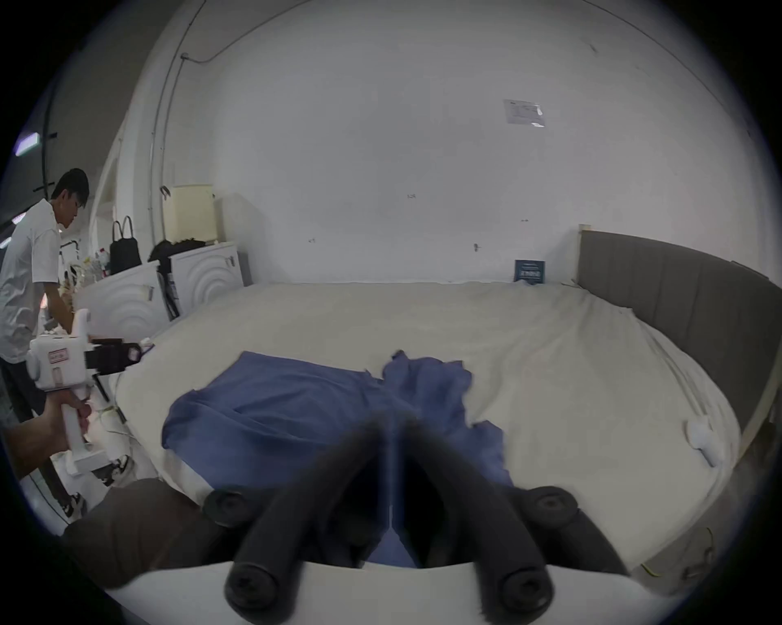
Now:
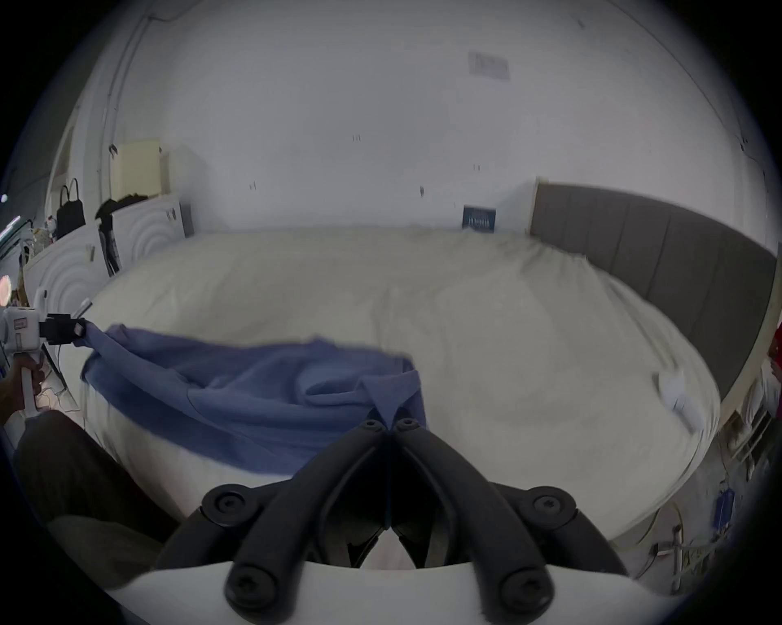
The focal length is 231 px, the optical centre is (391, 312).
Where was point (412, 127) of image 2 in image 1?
[462, 185]
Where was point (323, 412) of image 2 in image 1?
hidden
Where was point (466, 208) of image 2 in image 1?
[517, 261]
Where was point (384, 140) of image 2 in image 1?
[437, 199]
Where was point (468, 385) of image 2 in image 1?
[545, 451]
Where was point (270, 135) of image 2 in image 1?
[326, 192]
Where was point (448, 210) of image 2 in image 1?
[500, 264]
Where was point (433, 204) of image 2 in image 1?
[486, 260]
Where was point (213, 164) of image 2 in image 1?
[269, 217]
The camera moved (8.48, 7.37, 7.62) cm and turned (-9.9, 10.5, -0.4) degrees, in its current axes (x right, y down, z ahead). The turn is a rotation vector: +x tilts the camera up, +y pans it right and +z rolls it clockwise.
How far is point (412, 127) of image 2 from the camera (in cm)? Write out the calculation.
In image 1: (462, 185)
Lens distortion: too large to triangulate
Depth: about 90.5 cm
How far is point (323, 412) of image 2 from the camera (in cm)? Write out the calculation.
In image 1: hidden, so can't triangulate
Depth: about 16.3 cm
